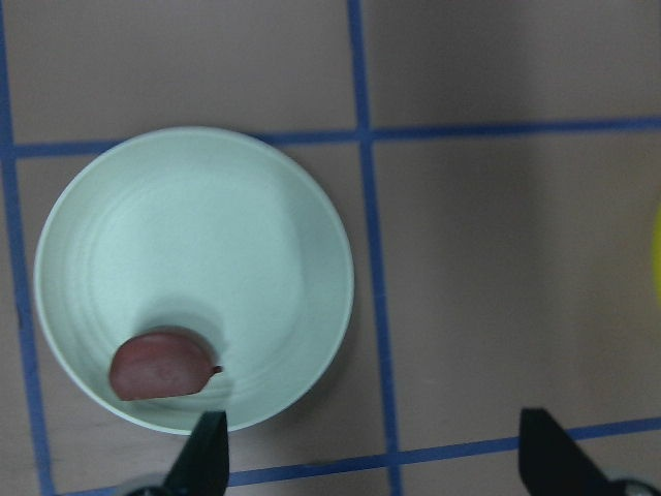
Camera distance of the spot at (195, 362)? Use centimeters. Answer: About 30.1 cm
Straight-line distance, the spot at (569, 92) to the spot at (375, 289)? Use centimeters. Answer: About 21.0 cm
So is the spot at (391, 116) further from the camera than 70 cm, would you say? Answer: No
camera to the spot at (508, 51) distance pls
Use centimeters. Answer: About 35.4 cm
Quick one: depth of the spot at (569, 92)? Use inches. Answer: About 14.2 in
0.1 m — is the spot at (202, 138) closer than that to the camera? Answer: No
